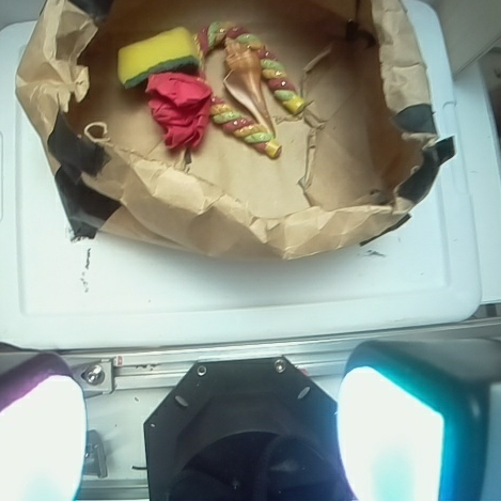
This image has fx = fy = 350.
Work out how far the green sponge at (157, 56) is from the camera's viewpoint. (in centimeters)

Close to 26.0 centimeters.

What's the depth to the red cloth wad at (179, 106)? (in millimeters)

About 250 millimeters from the camera.

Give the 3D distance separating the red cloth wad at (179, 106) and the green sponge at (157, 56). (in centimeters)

The distance is about 4.7 centimeters.

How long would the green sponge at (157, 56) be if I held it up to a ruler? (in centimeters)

6.5 centimeters or so.

